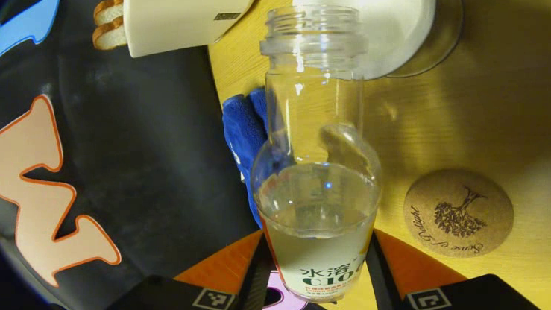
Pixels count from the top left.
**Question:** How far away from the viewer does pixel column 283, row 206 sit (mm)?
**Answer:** About 92 millimetres.

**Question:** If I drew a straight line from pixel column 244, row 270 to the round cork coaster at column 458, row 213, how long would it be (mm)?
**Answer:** About 144 millimetres.

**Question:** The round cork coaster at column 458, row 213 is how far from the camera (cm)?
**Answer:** About 12.7 centimetres.

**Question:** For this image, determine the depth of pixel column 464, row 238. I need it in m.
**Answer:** About 0.125 metres.

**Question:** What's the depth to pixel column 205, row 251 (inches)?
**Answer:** About 17.5 inches.

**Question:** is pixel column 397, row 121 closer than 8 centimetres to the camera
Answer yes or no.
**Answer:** No.

